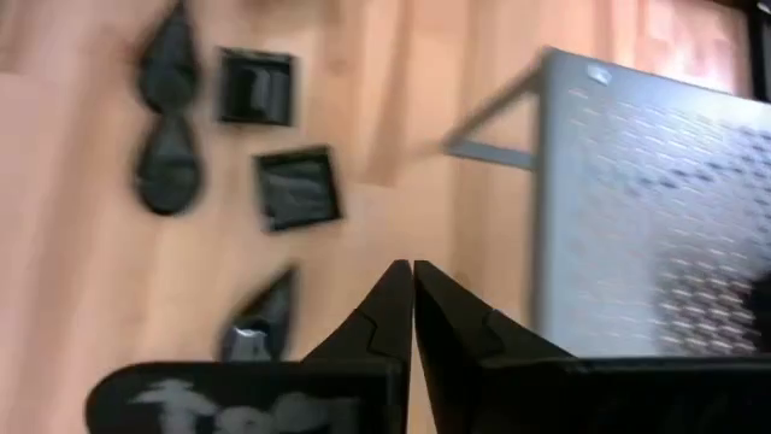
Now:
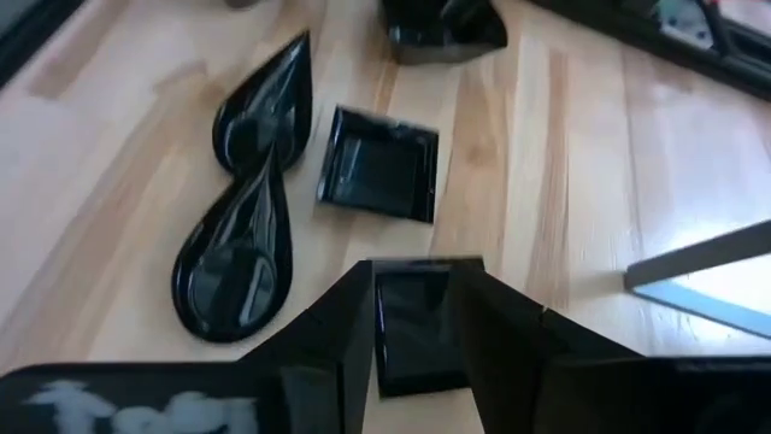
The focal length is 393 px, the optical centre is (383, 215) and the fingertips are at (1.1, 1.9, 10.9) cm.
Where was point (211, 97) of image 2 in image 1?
[124, 51]
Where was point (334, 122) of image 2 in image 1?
[218, 59]
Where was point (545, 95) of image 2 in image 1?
[394, 4]
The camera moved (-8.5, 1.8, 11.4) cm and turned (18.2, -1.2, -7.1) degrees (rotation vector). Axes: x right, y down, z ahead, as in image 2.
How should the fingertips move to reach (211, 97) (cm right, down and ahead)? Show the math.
In image 1: (124, 51)
Lens distortion: small
With the camera's turn undone = (124, 51) rotated by (-18.2, 1.2, 7.1) degrees = (169, 159)
Parallax in y = 159 - 97 = 62 px
Pixels from centre = 159 - 215 = -56 px
Depth = (focal length * move down - pixels from centre * move ahead) / parallax = (393 * 1.8 - (-56) * 11.4) / 62 = (707.4 - (-638.4)) / 62 = 1345.8 / 62 = 21.7 cm
Right of the camera = (x - centre x) * depth / focal length = (211 - 383) * 21.7 / 393 = -9.5 cm
Down from the camera = (y - centre y) * depth / focal length = (97 - 215) * 21.7 / 393 = -6.5 cm
Offset = (right, down, depth) - fingertips = (-9.5, -6.5, 21.7) - (1.1, 1.9, 10.9) = (-10.6, -8.4, 10.8) cm
Between the fingers? no
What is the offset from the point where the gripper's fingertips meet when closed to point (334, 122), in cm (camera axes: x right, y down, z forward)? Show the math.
In image 1: (218, 59)
Lens distortion: small
With the camera's turn undone = (218, 59) rotated by (-18.2, 1.2, 7.1) degrees = (251, 175)
Parallax in x = 251 - 334 = -83 px
Pixels from centre = 251 - 383 = -132 px
Depth = (focal length * move right - pixels from centre * move ahead) / parallax = (393 * (-8.5) - (-132) * 11.4) / (-83) = (-3340.5 - (-1504.8)) / (-83) = -1835.7 / (-83) = 22.1 cm
Right of the camera = (x - centre x) * depth / focal length = (334 - 383) * 22.1 / 393 = -2.8 cm
Down from the camera = (y - centre y) * depth / focal length = (122 - 215) * 22.1 / 393 = -5.2 cm
Offset = (right, down, depth) - fingertips = (-2.8, -5.2, 22.1) - (1.1, 1.9, 10.9) = (-3.9, -7.1, 11.2) cm
Between the fingers? no
